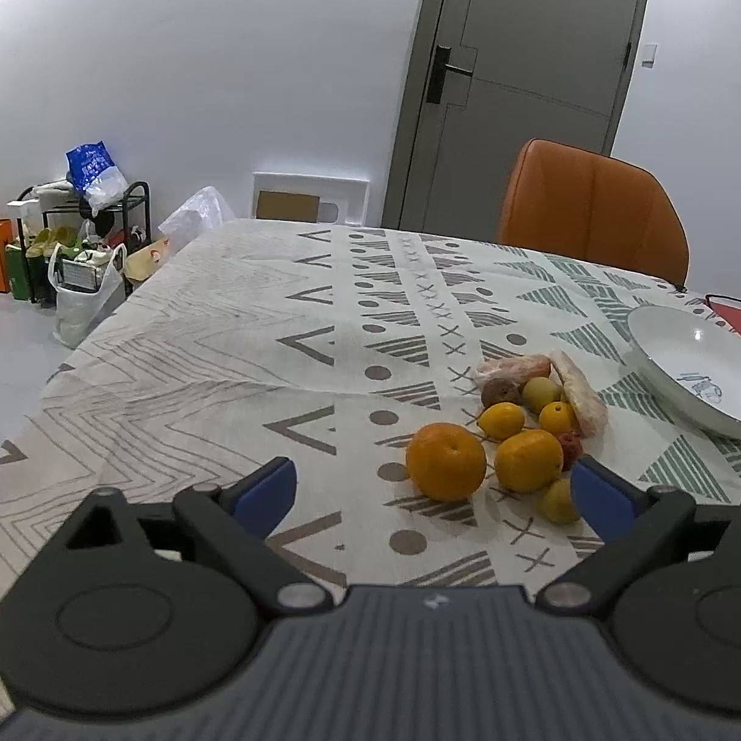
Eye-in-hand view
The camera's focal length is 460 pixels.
For the yellow lemon-like fruit at x=529, y=458 versus the white plate at x=716, y=378, the deeper object is the white plate.
To fit around the yellow lemon-like fruit at x=529, y=458, the fingers should spread 3.8 centimetres.
